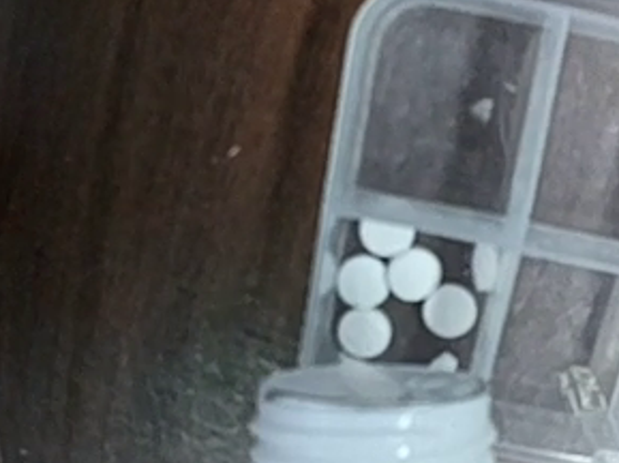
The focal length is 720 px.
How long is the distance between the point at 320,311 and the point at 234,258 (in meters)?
0.017

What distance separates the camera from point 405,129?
108mm

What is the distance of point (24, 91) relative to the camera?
120 millimetres

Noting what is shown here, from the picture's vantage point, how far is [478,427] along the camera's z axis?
2.62 inches

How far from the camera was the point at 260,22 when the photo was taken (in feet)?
0.359

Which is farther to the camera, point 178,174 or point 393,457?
point 178,174

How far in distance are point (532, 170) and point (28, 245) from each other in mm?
88

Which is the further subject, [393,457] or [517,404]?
[517,404]

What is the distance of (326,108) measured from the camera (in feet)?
0.363

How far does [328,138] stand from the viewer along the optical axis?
4.39 inches

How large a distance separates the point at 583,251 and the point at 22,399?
0.109 m

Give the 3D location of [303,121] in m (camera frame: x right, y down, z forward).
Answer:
(-0.001, -0.017, 0.112)

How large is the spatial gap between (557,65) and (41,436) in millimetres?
118

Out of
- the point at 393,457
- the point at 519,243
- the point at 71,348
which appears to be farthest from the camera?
the point at 71,348

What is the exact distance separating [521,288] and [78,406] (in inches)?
3.35

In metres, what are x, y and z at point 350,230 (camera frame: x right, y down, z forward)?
(0.006, 0.000, 0.113)

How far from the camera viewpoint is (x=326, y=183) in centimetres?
11.0

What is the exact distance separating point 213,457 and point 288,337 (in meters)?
0.029

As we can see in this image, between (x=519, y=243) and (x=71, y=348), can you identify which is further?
(x=71, y=348)

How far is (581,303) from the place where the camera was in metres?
0.108

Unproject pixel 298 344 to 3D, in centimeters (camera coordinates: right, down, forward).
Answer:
(-0.2, 1.9, 12.0)

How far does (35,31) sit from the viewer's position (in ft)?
0.384

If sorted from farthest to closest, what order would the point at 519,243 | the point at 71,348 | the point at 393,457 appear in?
1. the point at 71,348
2. the point at 519,243
3. the point at 393,457
